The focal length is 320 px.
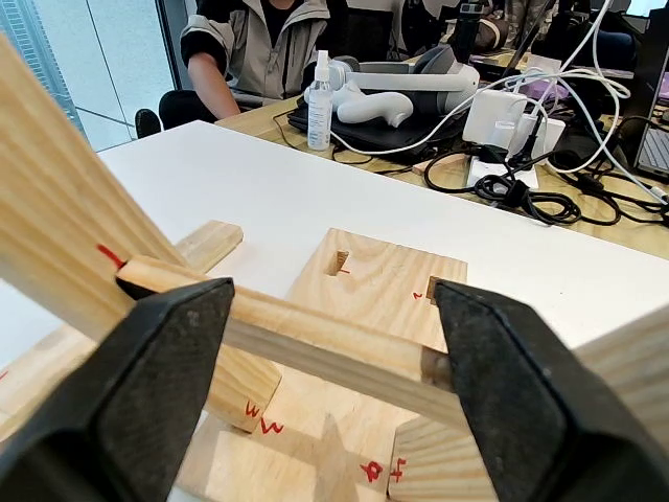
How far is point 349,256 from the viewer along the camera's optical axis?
0.248 m

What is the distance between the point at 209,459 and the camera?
16.1 centimetres

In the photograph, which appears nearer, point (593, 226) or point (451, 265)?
point (451, 265)

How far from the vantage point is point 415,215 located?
341mm

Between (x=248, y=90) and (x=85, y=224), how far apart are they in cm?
108.2

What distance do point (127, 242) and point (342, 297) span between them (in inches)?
5.31

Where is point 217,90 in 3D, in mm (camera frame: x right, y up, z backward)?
(-306, 471, -837)

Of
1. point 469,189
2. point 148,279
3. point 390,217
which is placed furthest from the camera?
point 469,189

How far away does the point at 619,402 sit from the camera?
0.051m

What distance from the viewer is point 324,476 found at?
0.158m

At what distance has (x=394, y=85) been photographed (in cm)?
52.7

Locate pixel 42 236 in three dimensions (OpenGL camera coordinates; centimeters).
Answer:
(-8.3, 0.9, -9.0)

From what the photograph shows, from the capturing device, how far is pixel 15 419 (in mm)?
170

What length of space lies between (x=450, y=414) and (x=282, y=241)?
0.230m

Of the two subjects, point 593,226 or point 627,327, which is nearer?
point 627,327

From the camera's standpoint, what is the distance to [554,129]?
0.453m

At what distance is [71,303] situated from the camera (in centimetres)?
9.8

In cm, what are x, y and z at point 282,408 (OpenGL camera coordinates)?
(-2.9, -7.9, -18.2)

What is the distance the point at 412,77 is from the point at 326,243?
41.9 cm

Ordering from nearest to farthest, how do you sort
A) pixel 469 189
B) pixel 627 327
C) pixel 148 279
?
pixel 627 327
pixel 148 279
pixel 469 189

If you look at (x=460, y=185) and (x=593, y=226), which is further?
(x=460, y=185)

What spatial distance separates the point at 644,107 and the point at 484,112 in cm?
28.9

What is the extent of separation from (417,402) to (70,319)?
0.112m
